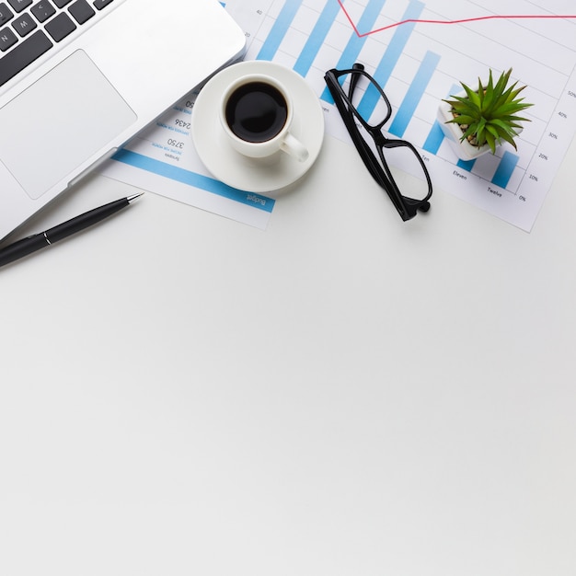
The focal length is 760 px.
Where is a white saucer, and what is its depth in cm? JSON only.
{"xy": [236, 160], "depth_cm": 63.0}
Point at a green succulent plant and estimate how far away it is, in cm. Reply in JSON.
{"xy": [489, 111], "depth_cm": 59.6}
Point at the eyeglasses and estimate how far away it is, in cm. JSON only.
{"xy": [381, 143], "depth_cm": 63.0}
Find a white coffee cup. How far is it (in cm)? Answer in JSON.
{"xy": [259, 118], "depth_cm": 60.9}
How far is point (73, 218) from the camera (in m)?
0.63
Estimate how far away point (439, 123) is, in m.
0.64
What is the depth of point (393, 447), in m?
0.65
